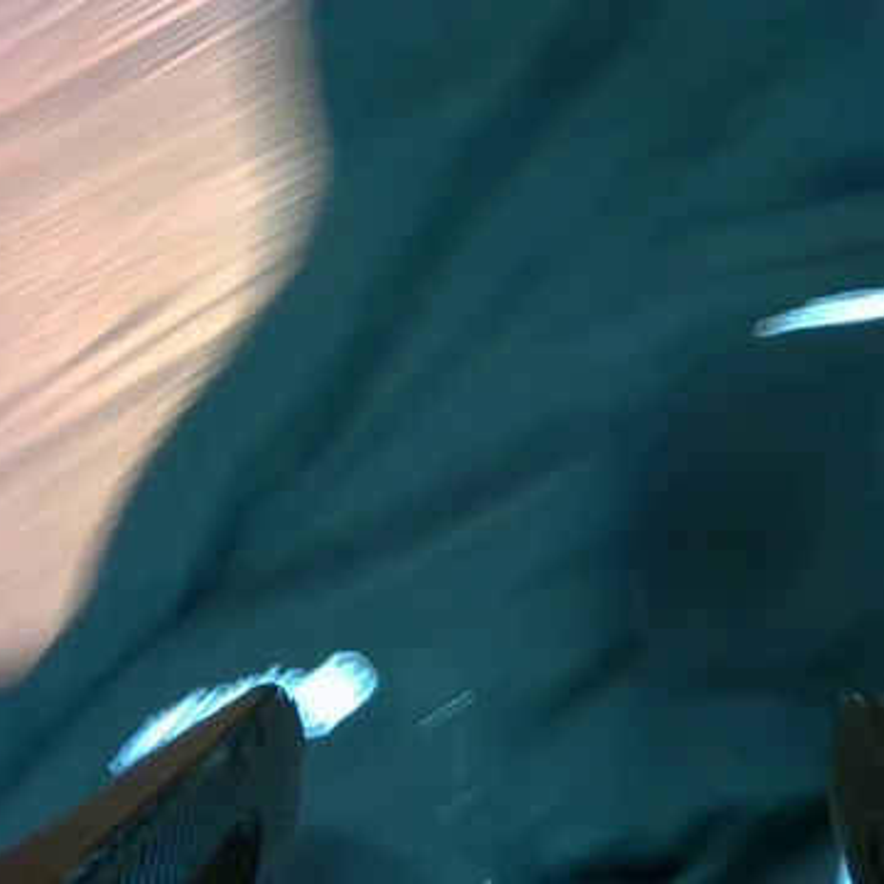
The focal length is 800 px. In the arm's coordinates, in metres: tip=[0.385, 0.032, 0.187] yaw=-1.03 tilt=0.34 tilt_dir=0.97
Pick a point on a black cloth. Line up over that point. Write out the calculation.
Black cloth: pixel (595, 421)
Spot straight below the gripper: (644, 469)
Offset right in the image ≈ -0.018 m
Offset up in the image ≈ 0.018 m
Image right, in the arm's axes = (cos(yaw), sin(yaw)) = (cos(-1.03), sin(-1.03)) = (0.515, -0.857)
Image up, in the arm's axes = (-sin(yaw), cos(yaw)) = (0.857, 0.515)
Move = offset right · image right + offset up · image up = -0.018 · (0.515, -0.857) + 0.018 · (0.857, 0.515) = (0.006, 0.025) m
New position = tip + move = (0.385, 0.032) + (0.006, 0.025) = (0.391, 0.057) m
Distance to move = √(0.006² + 0.025²) = 0.026 m
Lined up before moving (within 0.02 m)? 0.026 ≥ 0.02, so no
